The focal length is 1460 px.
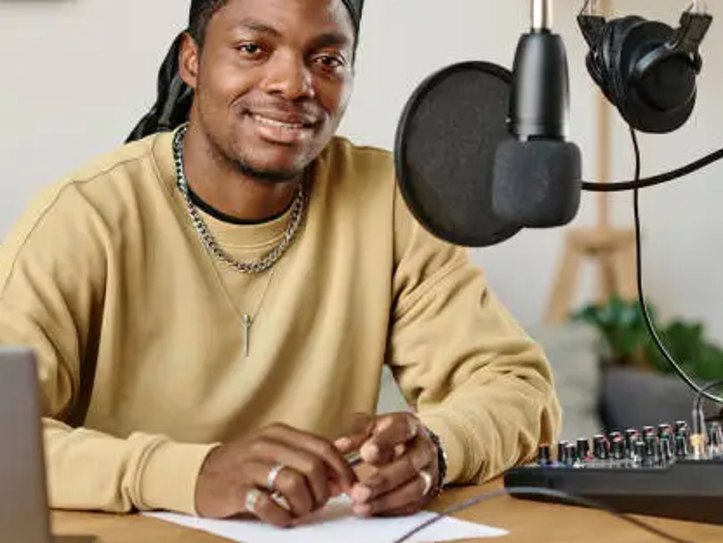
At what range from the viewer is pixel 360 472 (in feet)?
4.60

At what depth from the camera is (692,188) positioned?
3754 millimetres

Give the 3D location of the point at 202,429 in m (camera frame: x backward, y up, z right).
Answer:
(-1.76, -0.19, -0.19)

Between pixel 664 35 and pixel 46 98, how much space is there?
187 cm

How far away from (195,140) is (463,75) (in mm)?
665

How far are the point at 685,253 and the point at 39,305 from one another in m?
2.45

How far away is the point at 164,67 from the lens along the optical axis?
208 cm

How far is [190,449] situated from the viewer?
139 centimetres

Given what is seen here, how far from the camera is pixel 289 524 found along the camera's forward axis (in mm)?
1311

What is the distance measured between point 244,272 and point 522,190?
2.55 feet

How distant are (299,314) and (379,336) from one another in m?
0.11

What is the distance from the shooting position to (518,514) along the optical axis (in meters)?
1.40

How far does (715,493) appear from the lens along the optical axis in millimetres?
1292

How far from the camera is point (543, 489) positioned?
1424 millimetres

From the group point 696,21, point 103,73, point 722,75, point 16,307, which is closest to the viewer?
point 696,21

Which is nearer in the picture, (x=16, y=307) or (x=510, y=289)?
(x=16, y=307)

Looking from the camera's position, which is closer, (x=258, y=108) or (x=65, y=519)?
(x=65, y=519)

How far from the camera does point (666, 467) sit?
4.34ft

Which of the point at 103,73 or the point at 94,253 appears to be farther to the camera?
the point at 103,73

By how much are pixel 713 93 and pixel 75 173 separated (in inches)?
91.5

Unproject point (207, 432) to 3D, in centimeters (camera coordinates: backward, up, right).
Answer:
(-177, -19, -19)

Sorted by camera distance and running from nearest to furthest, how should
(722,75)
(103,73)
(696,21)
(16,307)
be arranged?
(696,21)
(16,307)
(103,73)
(722,75)

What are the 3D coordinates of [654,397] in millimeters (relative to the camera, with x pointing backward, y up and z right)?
(-2964, -252, 585)
